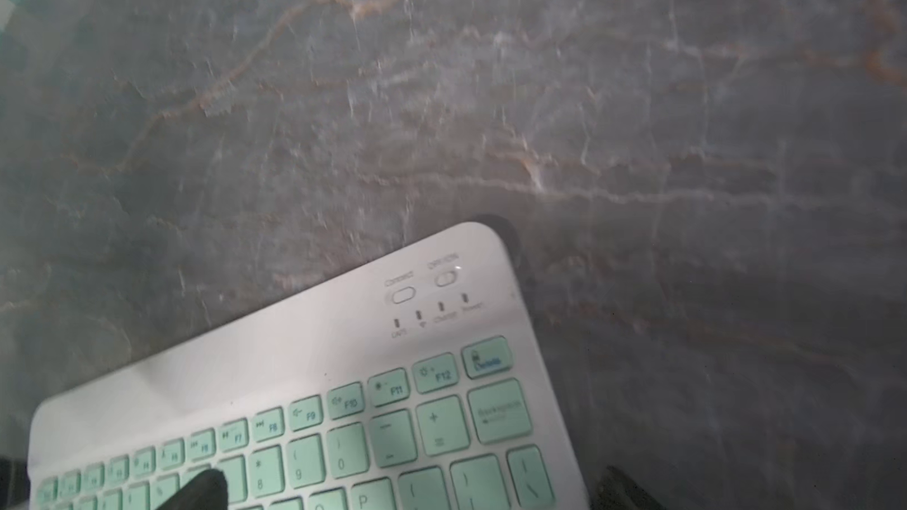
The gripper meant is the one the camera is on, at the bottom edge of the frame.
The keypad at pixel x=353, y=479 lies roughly 3.4 centimetres from the fingertips.
